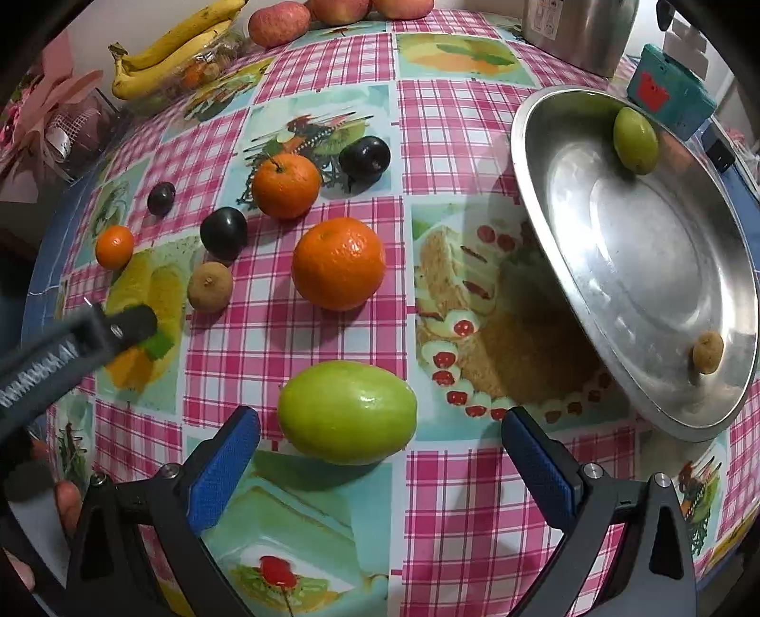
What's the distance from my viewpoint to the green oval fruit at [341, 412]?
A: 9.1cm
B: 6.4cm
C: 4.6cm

A

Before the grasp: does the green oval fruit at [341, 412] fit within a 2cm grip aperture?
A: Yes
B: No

B

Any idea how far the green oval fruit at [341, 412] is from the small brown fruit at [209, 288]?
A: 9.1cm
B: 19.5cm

A

